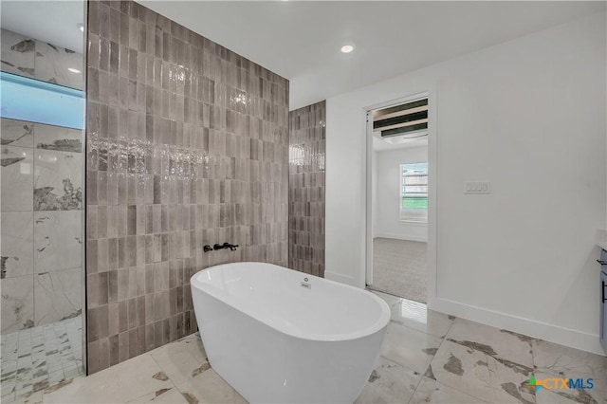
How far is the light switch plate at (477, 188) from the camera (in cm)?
244.3
